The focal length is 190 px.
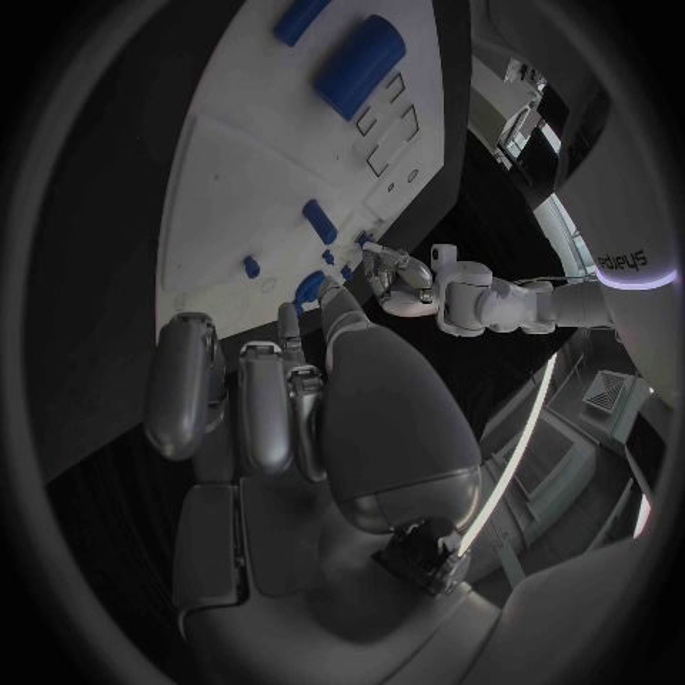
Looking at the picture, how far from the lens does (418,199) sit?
0.358m

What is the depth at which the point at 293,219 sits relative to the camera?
16.7 cm

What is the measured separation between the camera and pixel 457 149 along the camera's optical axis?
269mm

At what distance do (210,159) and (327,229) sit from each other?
0.105 metres

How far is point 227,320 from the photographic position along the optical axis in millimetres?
232

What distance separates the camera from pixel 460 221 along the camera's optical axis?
3.757 ft

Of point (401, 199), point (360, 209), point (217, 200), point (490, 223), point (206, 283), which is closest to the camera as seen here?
point (217, 200)

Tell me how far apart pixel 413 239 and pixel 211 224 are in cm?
61.7

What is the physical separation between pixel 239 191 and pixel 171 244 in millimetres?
55

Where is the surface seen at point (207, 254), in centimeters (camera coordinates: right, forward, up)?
(-10.2, 12.5, 5.5)

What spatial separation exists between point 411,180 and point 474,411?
4.543 ft

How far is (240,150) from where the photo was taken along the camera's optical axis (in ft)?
0.282

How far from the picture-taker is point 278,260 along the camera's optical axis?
0.655 ft

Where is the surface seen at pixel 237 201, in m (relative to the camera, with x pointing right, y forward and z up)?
(-0.071, 0.112, 0.080)

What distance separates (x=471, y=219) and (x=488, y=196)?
0.217 metres

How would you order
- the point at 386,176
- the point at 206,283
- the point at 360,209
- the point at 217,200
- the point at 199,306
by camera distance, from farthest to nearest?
the point at 360,209, the point at 386,176, the point at 199,306, the point at 206,283, the point at 217,200

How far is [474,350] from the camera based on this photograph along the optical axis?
108.6cm

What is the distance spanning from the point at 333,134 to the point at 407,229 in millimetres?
403

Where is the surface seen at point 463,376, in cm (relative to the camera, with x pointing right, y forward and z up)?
(85.5, 113.5, -18.6)

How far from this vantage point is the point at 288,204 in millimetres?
148

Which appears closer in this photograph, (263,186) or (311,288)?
(263,186)

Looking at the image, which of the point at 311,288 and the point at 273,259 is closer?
the point at 273,259

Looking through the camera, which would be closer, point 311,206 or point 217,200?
point 217,200
